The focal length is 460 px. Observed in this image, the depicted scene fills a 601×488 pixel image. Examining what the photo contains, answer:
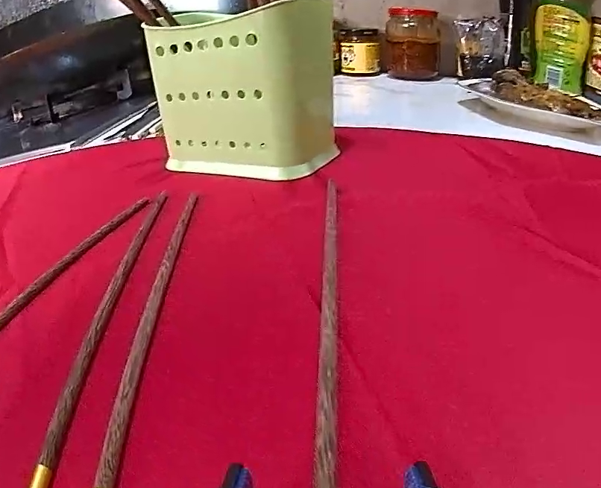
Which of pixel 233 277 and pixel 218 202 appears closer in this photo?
pixel 233 277

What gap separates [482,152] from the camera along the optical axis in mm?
386

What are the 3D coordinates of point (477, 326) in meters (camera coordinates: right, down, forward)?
(0.078, 0.034, 0.189)

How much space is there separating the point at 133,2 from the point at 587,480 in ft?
1.327

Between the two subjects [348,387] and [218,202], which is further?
[218,202]

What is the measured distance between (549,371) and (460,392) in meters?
0.042

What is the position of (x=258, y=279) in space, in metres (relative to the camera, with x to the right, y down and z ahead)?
(-0.021, 0.017, 0.232)

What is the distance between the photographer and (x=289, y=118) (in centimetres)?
32.8

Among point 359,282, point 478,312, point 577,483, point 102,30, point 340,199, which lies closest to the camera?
point 577,483

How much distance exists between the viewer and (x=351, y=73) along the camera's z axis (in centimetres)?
78.4

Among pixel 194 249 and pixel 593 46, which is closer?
pixel 194 249

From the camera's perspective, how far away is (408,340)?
7.29 inches

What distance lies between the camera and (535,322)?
0.189m

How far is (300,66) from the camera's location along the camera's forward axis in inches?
12.44

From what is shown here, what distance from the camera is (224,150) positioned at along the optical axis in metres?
0.359

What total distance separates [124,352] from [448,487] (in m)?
0.148

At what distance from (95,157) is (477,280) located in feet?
1.375

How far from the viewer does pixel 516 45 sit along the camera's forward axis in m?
0.689

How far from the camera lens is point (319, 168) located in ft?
1.182

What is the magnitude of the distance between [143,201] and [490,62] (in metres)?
0.638

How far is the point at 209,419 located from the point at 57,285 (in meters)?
0.153

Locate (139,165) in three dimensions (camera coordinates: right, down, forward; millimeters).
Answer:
(-152, -81, 418)

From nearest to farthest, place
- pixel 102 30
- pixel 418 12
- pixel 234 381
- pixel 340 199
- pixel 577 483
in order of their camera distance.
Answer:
pixel 577 483
pixel 234 381
pixel 340 199
pixel 102 30
pixel 418 12
